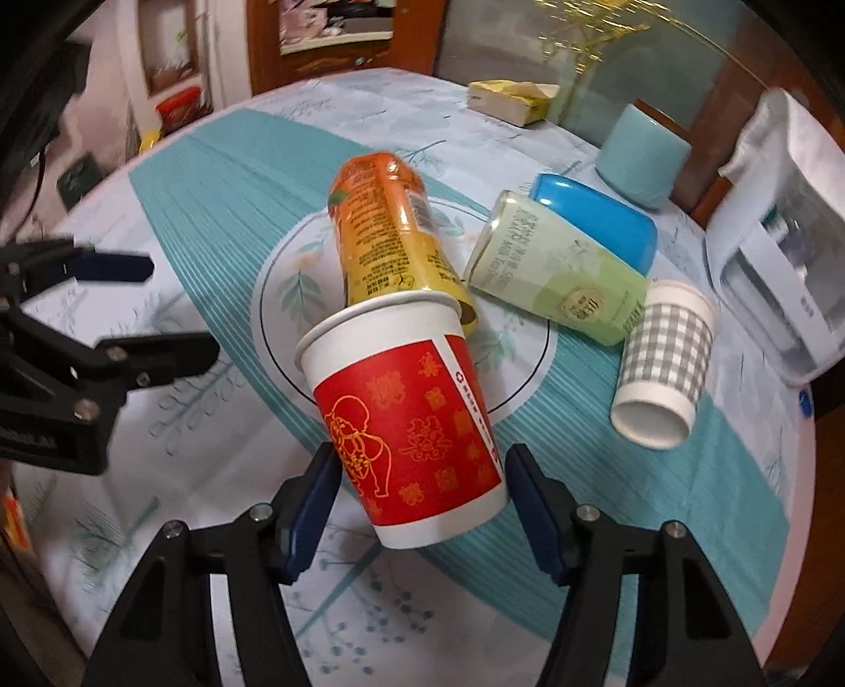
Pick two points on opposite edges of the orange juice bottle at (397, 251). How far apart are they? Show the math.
True span ≈ 4.9 cm
Opposite edges: (342, 275), (435, 235)
Span in the image = sqrt((435 - 342)^2 + (275 - 235)^2) = 101 px
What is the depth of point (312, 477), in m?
0.09
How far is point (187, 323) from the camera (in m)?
0.17
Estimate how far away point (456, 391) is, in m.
0.10
